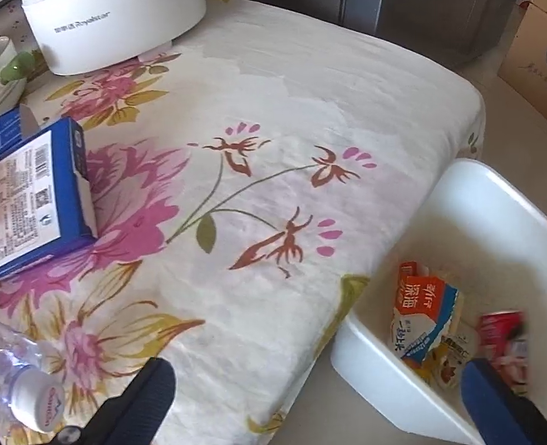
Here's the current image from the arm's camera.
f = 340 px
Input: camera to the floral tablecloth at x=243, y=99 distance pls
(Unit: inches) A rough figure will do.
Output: approximately 11 inches
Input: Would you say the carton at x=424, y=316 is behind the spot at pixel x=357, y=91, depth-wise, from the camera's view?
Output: yep
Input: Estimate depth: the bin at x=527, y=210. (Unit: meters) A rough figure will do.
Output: approximately 0.27 meters
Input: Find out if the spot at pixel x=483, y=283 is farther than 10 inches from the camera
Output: yep
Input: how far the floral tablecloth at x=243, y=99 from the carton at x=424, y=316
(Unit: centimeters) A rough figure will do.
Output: approximately 32 centimeters
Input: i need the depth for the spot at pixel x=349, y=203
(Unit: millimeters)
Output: approximately 211 millimeters
